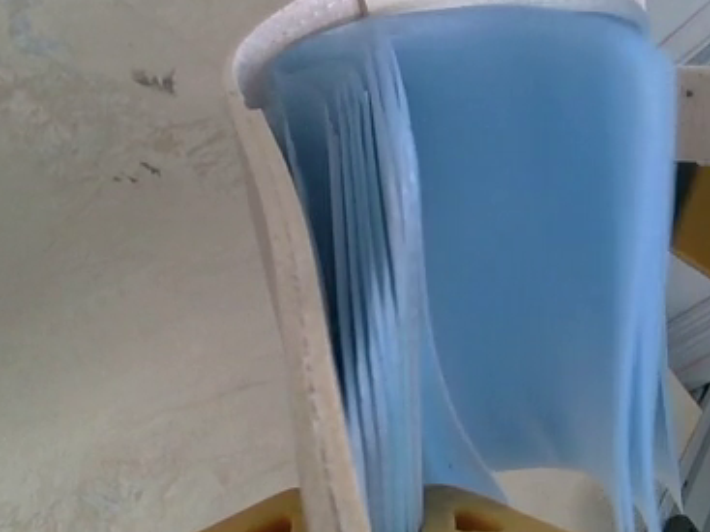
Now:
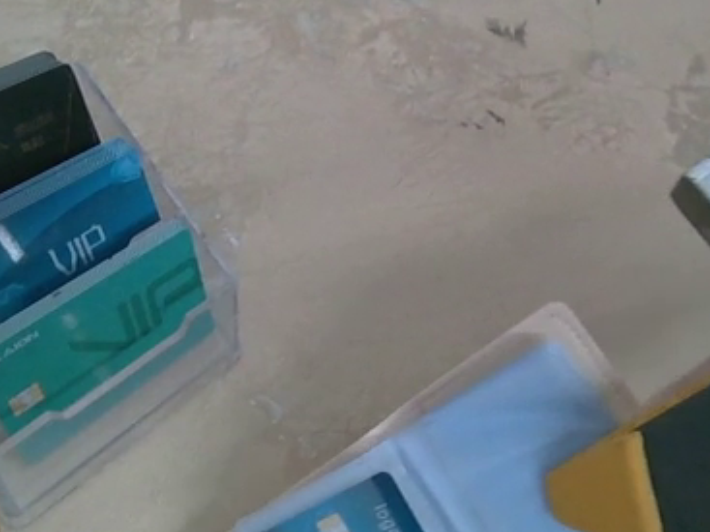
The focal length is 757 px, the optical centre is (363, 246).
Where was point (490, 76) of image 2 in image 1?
[141, 127]
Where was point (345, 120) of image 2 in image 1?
out of view
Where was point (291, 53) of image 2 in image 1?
out of view
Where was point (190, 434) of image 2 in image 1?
out of view
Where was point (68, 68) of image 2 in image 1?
out of view
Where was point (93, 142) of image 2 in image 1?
out of view
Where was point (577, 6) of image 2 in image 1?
[224, 53]
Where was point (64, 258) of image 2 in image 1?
out of view
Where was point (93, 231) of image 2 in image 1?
out of view
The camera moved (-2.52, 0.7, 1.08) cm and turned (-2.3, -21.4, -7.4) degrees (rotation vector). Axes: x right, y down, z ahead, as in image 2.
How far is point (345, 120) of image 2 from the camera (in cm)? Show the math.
In image 1: out of view, so can't triangulate
Estimated depth ≈ 39.5 cm
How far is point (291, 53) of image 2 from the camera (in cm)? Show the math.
In image 1: out of view, so can't triangulate
Estimated depth ≈ 40.2 cm
